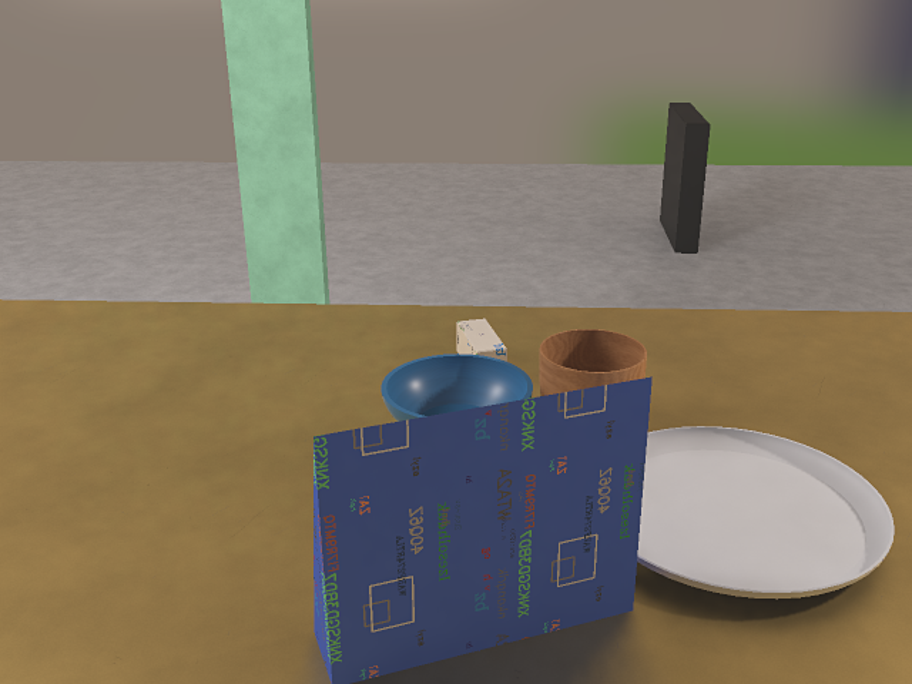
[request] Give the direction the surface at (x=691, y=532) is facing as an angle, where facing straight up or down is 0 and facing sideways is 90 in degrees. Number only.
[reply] 0
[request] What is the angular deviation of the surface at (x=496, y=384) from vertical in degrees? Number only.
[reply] 35
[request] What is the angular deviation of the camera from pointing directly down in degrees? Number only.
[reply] 66
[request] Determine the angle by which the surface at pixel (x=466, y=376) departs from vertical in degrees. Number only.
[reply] 34
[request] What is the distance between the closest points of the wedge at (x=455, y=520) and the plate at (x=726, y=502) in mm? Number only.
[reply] 9
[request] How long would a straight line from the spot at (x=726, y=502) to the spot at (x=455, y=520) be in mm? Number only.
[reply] 193
